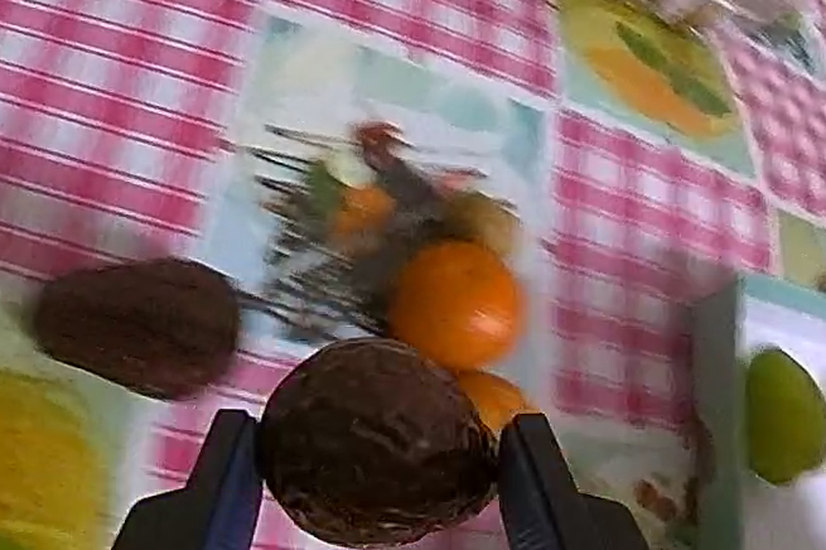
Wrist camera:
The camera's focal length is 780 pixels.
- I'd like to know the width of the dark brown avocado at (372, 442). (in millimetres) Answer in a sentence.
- From the image, the width of the dark brown avocado at (372, 442) is estimated at 33 mm.
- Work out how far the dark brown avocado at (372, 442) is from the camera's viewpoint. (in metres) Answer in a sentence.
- From the viewpoint of this photo, the dark brown avocado at (372, 442) is 0.106 m away.
